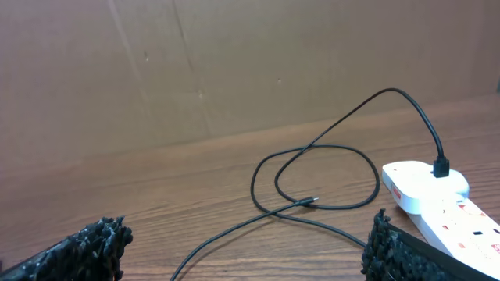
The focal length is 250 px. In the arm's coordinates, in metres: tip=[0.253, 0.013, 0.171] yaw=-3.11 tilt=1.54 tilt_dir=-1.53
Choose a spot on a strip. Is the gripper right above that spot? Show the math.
Strip: pixel (445, 207)
Going straight down, the gripper lands: below the picture
Error right in the picture ≈ 0.187 m
Error up in the picture ≈ 0.143 m
Picture right, in the arm's axes = (cos(yaw), sin(yaw)) = (cos(-3.11), sin(-3.11)) = (-1.000, -0.032)
Picture up, in the arm's axes = (-sin(yaw), cos(yaw)) = (0.032, -1.000)
Move = error right * picture right + error up * picture up = 0.187 * (-1.000, -0.032) + 0.143 * (0.032, -1.000) = (-0.182, -0.149) m
New position = tip + move = (0.253, 0.013) + (-0.182, -0.149) = (0.071, -0.136) m
Length of the move = sqrt((-0.182)^2 + (-0.149)^2) = 0.235 m
Lined up (within 0.02 m)? 0.235 >= 0.02, so no
